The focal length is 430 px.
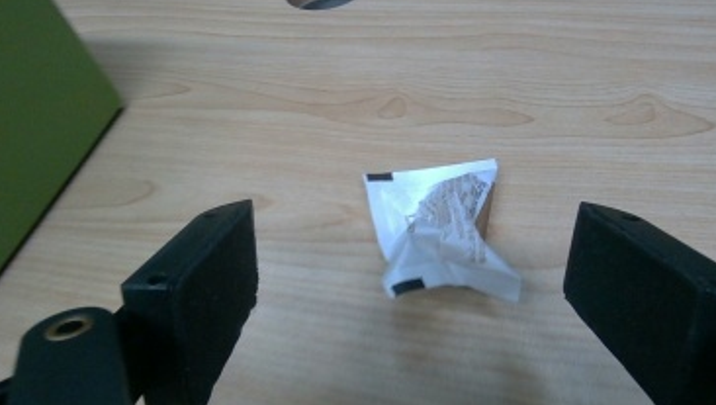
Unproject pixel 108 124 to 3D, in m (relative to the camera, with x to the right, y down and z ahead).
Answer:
(-0.119, -0.037, 0.206)

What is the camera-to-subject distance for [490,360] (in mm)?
117

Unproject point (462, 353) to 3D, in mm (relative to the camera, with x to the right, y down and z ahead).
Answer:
(30, 43, 119)

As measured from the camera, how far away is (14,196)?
15.8 centimetres

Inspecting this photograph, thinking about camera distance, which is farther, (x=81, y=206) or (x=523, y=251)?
(x=81, y=206)

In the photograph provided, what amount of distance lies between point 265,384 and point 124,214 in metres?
0.093

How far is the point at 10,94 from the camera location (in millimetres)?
156

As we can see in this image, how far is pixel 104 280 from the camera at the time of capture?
150mm

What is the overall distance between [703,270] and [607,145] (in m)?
0.109

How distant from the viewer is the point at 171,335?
0.213 ft

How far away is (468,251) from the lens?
117mm

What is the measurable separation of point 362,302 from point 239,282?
5.5cm

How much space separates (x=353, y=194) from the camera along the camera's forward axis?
0.161 metres

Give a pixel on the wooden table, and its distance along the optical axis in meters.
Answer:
[581,83], 0.184 meters

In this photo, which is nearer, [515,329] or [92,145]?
[515,329]

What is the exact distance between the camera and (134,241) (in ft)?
0.522

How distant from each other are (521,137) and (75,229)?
0.584 ft

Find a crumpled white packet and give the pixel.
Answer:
[439, 231]
